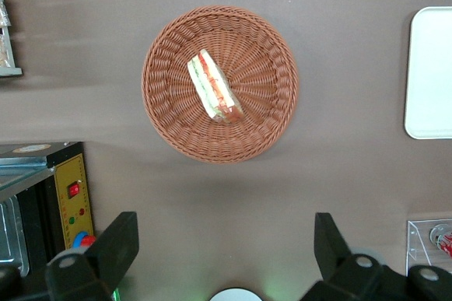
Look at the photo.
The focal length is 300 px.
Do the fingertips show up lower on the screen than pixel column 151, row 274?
No
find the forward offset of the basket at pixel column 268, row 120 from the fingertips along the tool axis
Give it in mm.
441 mm
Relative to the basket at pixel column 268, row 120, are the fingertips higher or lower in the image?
Lower
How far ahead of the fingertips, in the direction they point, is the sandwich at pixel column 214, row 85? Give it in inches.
14.5 in
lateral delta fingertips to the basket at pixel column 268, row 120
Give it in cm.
5.0 cm right
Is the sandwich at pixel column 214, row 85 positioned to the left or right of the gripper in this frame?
Left
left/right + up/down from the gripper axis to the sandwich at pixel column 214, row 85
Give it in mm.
49 mm left, 52 mm up
